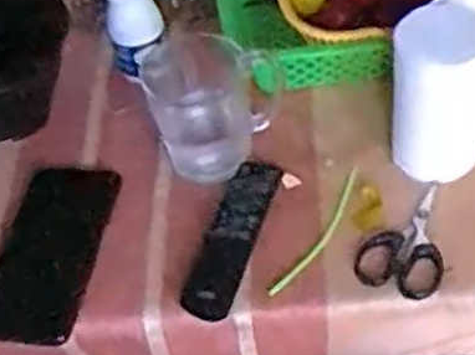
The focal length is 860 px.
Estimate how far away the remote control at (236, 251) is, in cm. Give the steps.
Edge pixels: (261, 160), (197, 319)
Real size across the line of sight ≈ 13.2 cm
Size in the image = √((261 - 197)² + (319 - 160)²) = 171 px
Depth = focal length · real size / size in the image = 860 · 13.2 / 171 = 66.4 cm
